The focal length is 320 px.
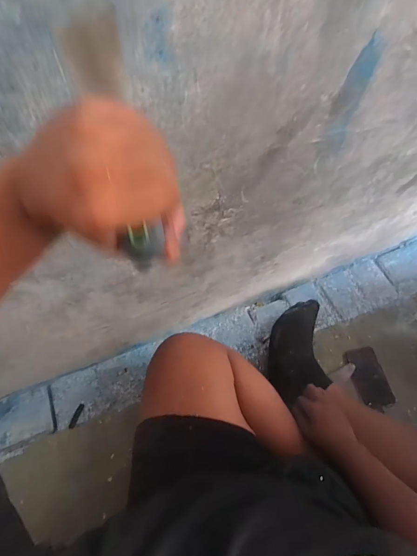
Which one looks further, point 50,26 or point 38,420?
point 38,420

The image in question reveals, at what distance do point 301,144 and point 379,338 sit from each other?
1.991 feet

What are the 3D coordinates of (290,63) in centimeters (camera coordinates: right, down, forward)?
(9.4, -24.7, 37.3)

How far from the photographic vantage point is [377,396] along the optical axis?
0.799m

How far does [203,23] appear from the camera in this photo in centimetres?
30.6

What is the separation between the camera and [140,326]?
763 mm

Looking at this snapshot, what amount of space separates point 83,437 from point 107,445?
6.0 centimetres

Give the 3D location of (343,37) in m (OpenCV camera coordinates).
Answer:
(0.155, -0.276, 0.373)

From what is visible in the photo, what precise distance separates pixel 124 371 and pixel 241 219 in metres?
0.487

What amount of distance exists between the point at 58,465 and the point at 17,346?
284mm

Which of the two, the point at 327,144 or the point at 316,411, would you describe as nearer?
the point at 327,144

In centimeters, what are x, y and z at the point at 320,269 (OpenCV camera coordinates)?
(31.8, -2.3, 92.0)

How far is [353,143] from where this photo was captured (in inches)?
20.97

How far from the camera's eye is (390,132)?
1.786 feet

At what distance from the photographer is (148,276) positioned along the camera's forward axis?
0.600 m

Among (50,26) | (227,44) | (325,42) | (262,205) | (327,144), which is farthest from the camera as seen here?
(262,205)

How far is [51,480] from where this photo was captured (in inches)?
26.65

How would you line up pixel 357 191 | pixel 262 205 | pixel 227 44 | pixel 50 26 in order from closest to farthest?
pixel 50 26 → pixel 227 44 → pixel 262 205 → pixel 357 191

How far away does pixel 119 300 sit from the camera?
0.646m

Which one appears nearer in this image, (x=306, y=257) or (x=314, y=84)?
(x=314, y=84)

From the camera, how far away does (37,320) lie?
57.5 centimetres

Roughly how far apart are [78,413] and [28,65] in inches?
27.60

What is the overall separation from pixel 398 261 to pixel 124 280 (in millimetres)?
821
